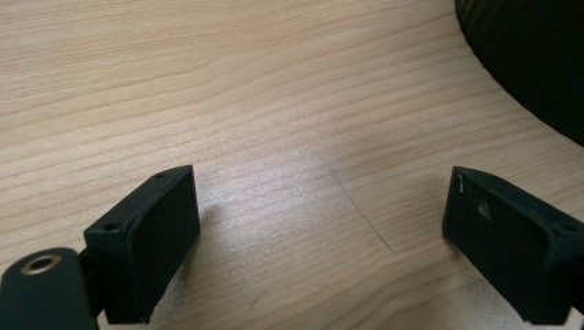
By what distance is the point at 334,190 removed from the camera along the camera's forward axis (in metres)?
0.106

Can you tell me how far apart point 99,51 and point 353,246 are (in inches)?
5.61

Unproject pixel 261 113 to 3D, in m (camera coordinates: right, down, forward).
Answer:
(-0.013, -0.021, 0.122)

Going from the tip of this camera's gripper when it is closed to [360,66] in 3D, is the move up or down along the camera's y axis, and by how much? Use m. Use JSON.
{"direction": "up", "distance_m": 0.052}

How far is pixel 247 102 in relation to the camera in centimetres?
12.5

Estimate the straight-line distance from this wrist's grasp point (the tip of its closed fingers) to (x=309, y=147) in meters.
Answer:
0.014

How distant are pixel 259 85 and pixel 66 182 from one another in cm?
8.2

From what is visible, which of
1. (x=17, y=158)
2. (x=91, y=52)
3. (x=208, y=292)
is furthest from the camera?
(x=91, y=52)

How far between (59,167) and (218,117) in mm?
61

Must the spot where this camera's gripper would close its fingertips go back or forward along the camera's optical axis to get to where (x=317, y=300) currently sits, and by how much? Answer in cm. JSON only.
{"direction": "back", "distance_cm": 2.3}

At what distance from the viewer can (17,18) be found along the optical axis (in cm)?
15.0

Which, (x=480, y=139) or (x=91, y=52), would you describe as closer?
(x=480, y=139)

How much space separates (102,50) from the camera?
0.139 meters

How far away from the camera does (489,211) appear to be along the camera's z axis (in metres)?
0.071

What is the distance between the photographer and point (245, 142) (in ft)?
0.379

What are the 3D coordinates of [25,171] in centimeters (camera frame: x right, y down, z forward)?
(-9.8, 0.2, 10.9)

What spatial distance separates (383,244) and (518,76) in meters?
0.092

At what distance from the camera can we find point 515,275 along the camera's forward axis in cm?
6.5

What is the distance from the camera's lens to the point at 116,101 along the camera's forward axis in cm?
12.5

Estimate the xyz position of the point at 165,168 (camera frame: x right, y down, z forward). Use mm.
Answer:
(-46, 1, 110)

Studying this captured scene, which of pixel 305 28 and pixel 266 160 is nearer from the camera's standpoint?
pixel 266 160

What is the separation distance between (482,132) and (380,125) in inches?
1.61

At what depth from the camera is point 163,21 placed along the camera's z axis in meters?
0.150

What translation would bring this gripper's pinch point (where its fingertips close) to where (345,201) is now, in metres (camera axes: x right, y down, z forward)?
(0.008, 0.006, -0.008)

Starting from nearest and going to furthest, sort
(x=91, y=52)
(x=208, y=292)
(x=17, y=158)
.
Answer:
(x=208, y=292)
(x=17, y=158)
(x=91, y=52)

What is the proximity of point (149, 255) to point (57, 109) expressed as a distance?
98mm

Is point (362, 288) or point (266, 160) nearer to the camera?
point (362, 288)
